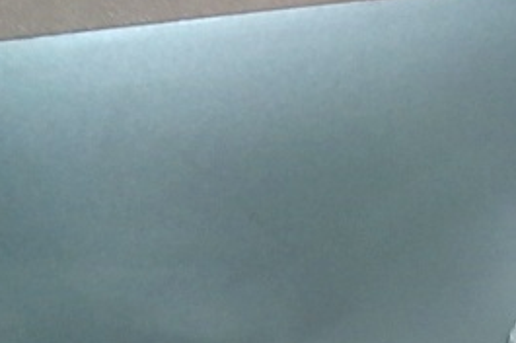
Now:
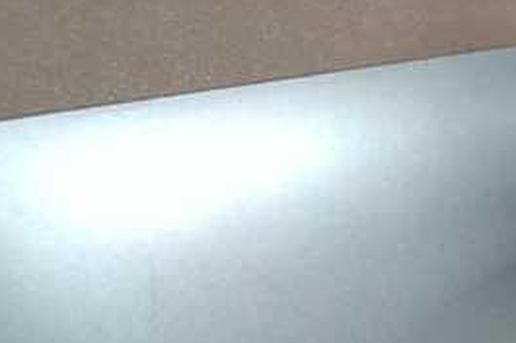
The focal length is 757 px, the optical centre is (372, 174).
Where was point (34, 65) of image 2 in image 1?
[4, 8]
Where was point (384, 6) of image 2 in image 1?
out of view
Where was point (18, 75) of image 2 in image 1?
out of view
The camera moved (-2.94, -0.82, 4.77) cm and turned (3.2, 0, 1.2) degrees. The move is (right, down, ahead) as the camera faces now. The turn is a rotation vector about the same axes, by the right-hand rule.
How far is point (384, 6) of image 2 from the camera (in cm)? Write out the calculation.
In image 1: out of view, so can't triangulate
Estimated depth ≈ 19.9 cm
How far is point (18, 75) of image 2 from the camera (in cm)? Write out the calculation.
In image 1: out of view, so can't triangulate
Estimated depth ≈ 15.3 cm
